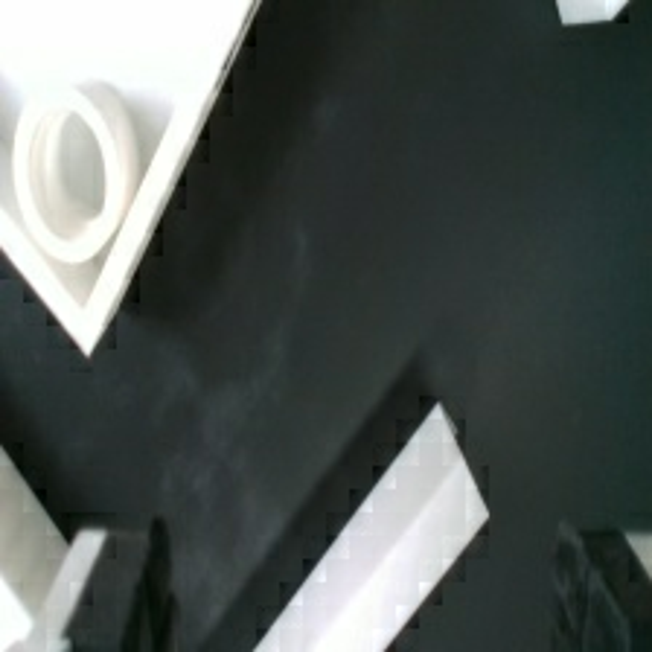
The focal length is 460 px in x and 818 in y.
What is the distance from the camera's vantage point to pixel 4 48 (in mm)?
166

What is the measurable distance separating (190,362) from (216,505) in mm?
40

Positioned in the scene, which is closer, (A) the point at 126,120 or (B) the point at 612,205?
(A) the point at 126,120

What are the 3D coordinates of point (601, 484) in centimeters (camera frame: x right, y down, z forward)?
(13.4, 4.6, 23.0)

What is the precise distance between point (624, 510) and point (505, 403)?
0.253 ft

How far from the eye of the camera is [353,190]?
0.19 metres

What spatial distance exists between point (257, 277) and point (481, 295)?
99 millimetres

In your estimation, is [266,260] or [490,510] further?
[490,510]

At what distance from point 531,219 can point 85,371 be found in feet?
0.64

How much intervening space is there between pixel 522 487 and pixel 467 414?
0.124 feet

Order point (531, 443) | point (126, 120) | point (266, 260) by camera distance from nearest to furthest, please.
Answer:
point (126, 120)
point (266, 260)
point (531, 443)

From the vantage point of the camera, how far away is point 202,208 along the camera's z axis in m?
0.19

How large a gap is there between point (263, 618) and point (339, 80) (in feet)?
0.47

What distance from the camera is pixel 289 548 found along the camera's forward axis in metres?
0.22

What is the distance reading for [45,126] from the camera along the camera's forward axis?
15.3 centimetres

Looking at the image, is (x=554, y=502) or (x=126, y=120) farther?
(x=554, y=502)

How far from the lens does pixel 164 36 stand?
170mm

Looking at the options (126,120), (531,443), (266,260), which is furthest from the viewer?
(531,443)

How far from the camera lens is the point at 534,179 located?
19.8 cm

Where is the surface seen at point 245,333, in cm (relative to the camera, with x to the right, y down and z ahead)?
(-3.6, 0.3, 19.7)

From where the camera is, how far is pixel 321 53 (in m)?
0.18

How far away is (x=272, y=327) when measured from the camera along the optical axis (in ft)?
0.65

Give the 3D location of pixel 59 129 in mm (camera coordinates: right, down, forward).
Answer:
(-97, -39, 166)
